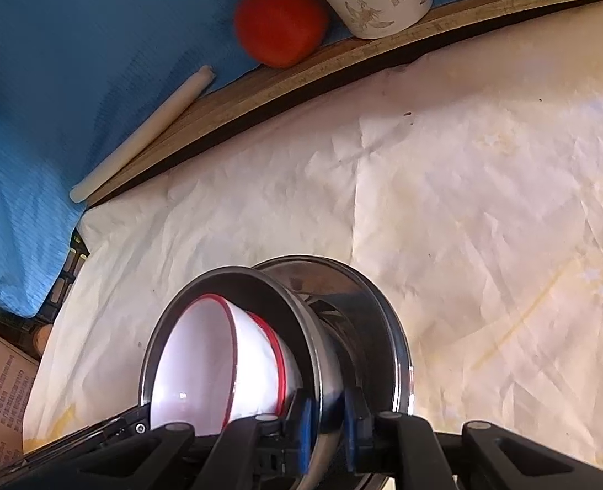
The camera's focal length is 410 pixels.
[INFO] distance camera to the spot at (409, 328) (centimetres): 20.6
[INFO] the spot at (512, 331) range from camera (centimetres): 17.2
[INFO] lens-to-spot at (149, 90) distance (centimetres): 40.0
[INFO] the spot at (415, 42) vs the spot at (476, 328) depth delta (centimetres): 8.6
